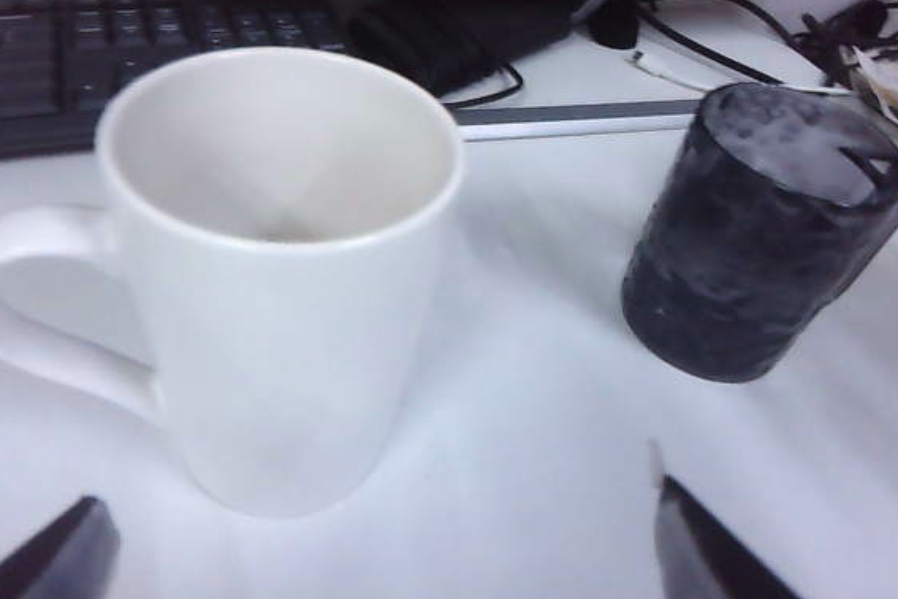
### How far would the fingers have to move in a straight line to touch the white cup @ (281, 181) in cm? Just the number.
12.3

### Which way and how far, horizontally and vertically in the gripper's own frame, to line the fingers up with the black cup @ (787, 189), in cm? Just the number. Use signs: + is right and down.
11.5, 2.2

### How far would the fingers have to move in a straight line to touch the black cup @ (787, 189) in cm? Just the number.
18.2

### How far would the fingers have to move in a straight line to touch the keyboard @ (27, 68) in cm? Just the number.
33.0

